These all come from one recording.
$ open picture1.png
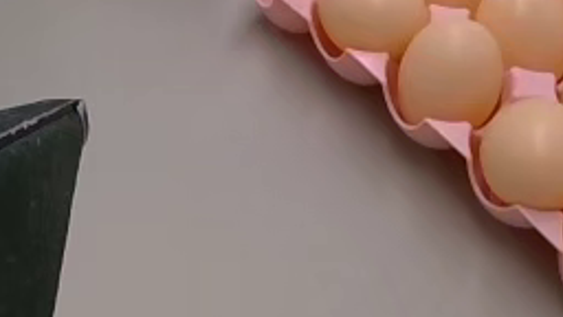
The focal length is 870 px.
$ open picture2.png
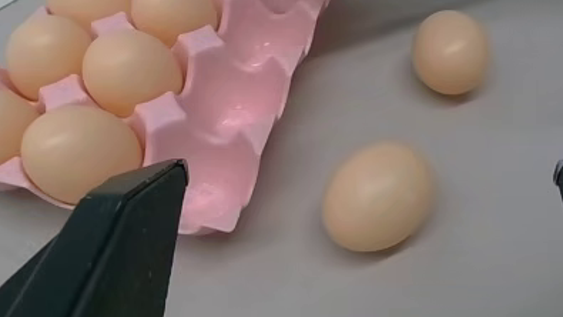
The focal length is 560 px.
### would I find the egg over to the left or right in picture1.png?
right

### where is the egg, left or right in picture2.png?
right

